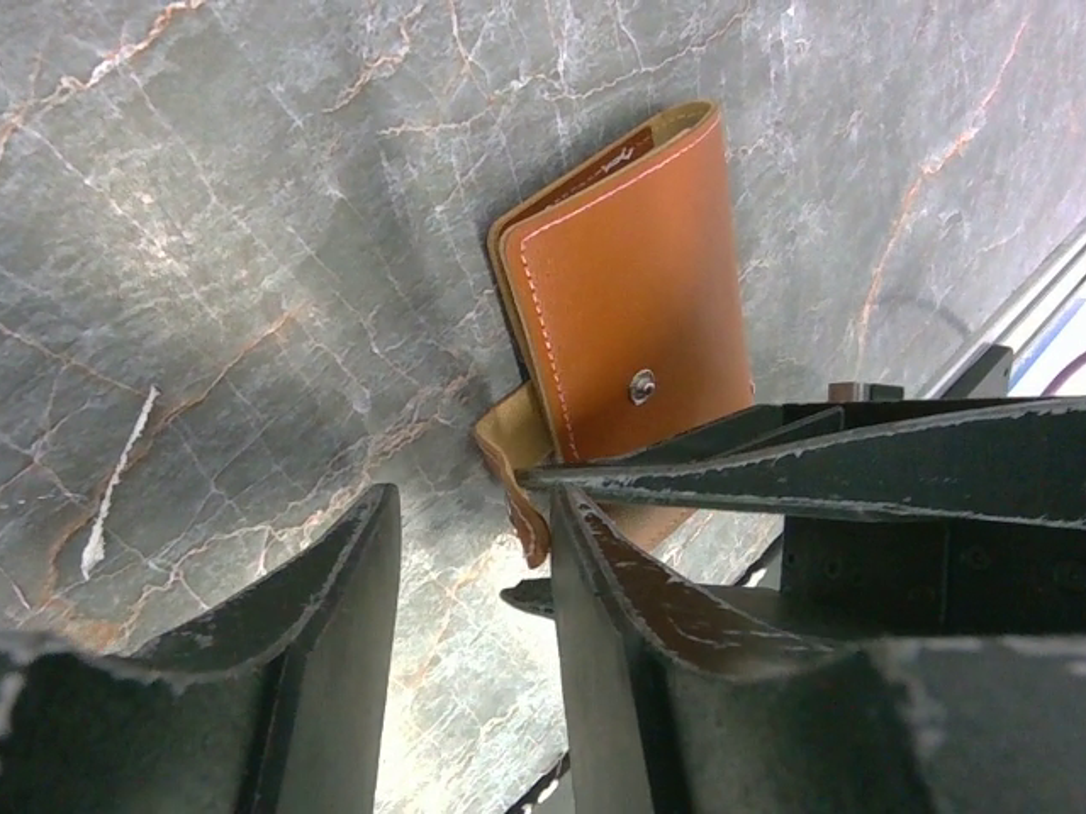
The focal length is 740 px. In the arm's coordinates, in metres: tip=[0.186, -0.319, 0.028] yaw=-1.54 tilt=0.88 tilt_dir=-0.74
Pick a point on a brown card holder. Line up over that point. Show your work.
Brown card holder: at (611, 250)
Spot straight below the gripper: (412, 471)
Gap right in the image ≈ 0.043 m
Gap up in the image ≈ 0.047 m
Image right, in the arm's axes = (cos(yaw), sin(yaw)) = (cos(-1.54), sin(-1.54)) = (0.031, -1.000)
Image up, in the arm's axes = (-sin(yaw), cos(yaw)) = (1.000, 0.031)
Move = gap right × image right + gap up × image up = 0.043 × (0.031, -1.000) + 0.047 × (1.000, 0.031) = (0.048, -0.042) m
Target = tip + move = (0.186, -0.319) + (0.048, -0.042) = (0.234, -0.361) m
Distance to move = √(0.048² + (-0.042)²) = 0.064 m
Lined up to begin with (within 0.02 m)? 0.064 ≥ 0.02, so no
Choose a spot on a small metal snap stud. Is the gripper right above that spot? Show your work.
Small metal snap stud: at (642, 382)
Spot straight below the gripper: (412, 471)
Gap right in the image ≈ 0.056 m
Gap up in the image ≈ 0.014 m
Image right, in the arm's axes = (cos(yaw), sin(yaw)) = (cos(-1.54), sin(-1.54)) = (0.031, -1.000)
Image up, in the arm's axes = (-sin(yaw), cos(yaw)) = (1.000, 0.031)
Move = gap right × image right + gap up × image up = 0.056 × (0.031, -1.000) + 0.014 × (1.000, 0.031) = (0.016, -0.056) m
Target = tip + move = (0.186, -0.319) + (0.016, -0.056) = (0.202, -0.375) m
Distance to move = √(0.016² + (-0.056)²) = 0.058 m
Lined up (within 0.02 m)? 0.058 ≥ 0.02, so no
